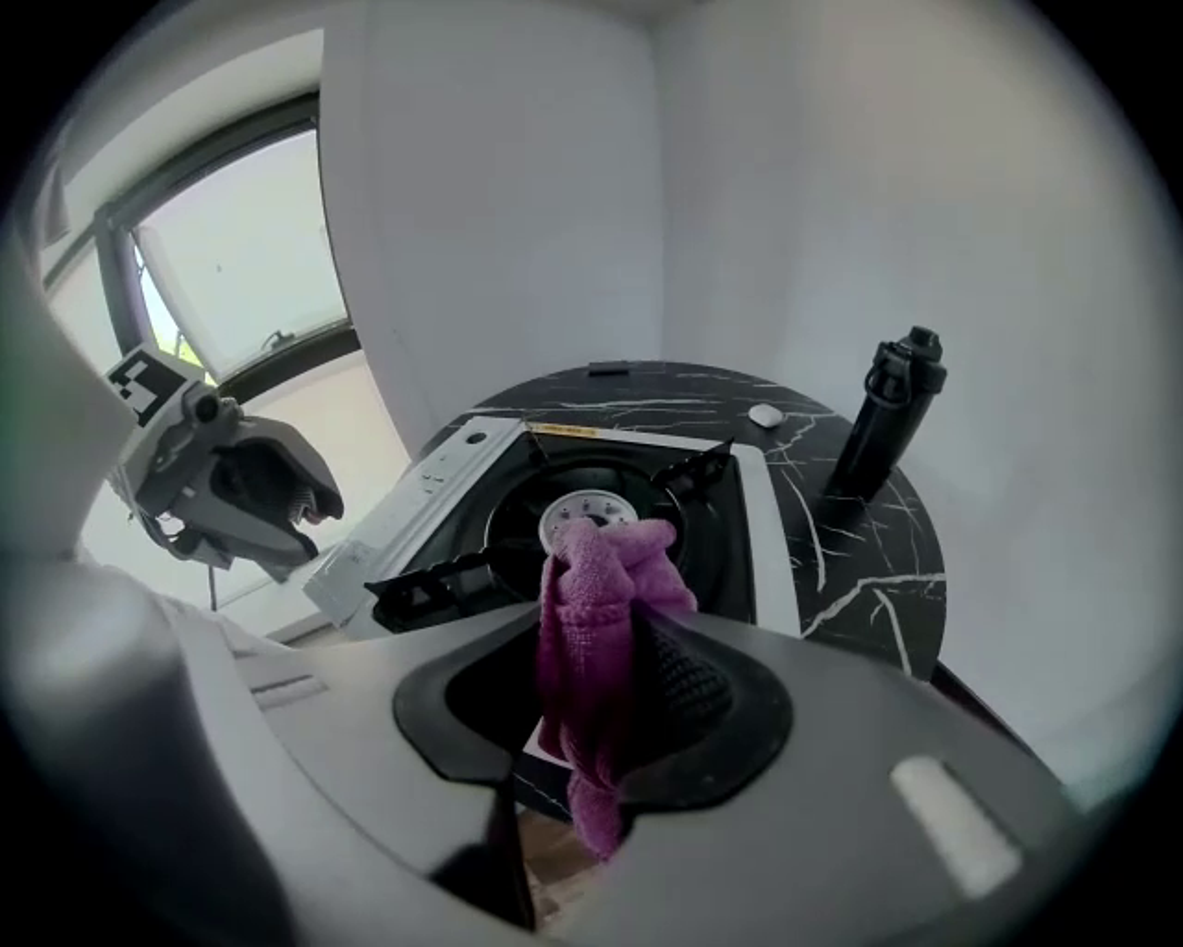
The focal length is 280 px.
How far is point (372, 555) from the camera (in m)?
0.166
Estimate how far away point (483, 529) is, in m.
0.189
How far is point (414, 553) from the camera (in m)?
0.170
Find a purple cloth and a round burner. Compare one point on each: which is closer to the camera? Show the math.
Purple cloth: pixel (597, 570), depth ≈ 9.6 cm
Round burner: pixel (601, 507), depth ≈ 20.3 cm
Depths: 9.6 < 20.3
Closer: purple cloth
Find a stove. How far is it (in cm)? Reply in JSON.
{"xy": [457, 541], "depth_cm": 18.0}
